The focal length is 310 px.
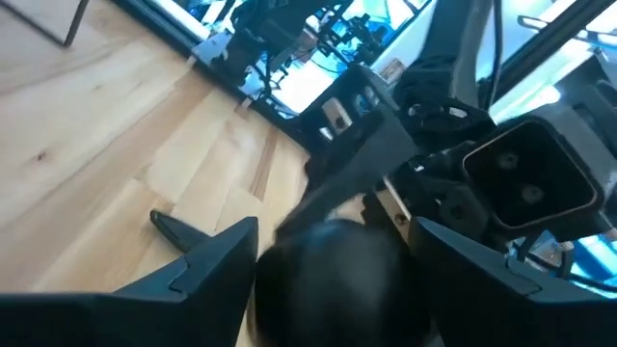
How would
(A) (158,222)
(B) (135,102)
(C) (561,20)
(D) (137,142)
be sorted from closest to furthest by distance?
1. (A) (158,222)
2. (D) (137,142)
3. (B) (135,102)
4. (C) (561,20)

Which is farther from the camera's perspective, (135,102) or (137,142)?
(135,102)

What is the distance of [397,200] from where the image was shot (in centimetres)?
15.9

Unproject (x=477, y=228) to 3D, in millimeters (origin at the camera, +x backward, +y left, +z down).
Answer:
(-151, -81, 25)

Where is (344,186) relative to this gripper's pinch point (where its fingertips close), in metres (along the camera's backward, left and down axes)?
(-0.016, -0.004, -0.015)

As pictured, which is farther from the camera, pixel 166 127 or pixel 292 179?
pixel 292 179

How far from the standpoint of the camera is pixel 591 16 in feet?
1.48

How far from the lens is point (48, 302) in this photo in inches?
1.36

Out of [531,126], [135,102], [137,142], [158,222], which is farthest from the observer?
[135,102]

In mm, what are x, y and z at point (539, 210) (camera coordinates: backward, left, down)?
(-141, -104, 15)

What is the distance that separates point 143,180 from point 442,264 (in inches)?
10.88

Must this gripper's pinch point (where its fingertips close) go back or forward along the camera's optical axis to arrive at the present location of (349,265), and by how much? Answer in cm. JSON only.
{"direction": "back", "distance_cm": 2.5}

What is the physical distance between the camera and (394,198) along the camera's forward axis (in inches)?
6.22

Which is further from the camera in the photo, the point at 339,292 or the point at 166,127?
the point at 166,127

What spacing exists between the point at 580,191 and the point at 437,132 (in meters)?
0.10

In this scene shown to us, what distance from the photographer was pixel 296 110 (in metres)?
0.59

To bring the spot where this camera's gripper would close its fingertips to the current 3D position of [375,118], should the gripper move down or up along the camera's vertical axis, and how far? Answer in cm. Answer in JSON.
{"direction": "up", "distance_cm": 4.6}

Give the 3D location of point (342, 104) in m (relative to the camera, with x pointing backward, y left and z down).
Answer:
(-0.171, -0.018, -0.039)

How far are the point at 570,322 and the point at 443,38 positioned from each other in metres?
0.25

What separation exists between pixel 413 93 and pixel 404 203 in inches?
4.36

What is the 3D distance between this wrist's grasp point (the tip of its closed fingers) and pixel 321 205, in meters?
0.01

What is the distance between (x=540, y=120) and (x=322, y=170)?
3.91 inches

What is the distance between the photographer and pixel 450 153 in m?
0.16

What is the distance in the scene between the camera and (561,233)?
14.1 centimetres

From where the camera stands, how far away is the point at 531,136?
136 mm

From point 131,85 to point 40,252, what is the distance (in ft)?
0.77

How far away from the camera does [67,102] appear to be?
0.28 meters
